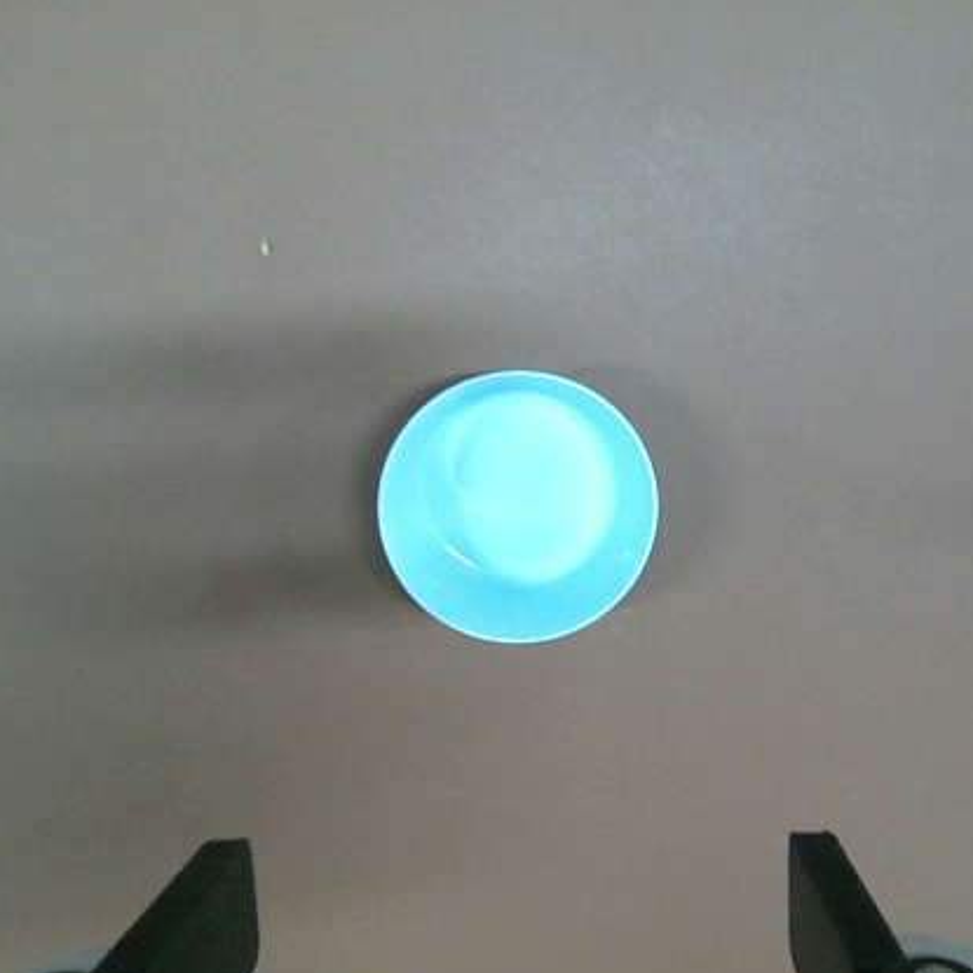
1. What is the projected distance from the fingertips to the blue bowl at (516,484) along the approach direction?
26.7 centimetres.
2. Determine the left-right offset of the blue bowl from the fingertips.
1.7 centimetres to the left.
3. Up-down offset from the TCP line to the blue bowl, per the wrist camera?
4.7 centimetres up.
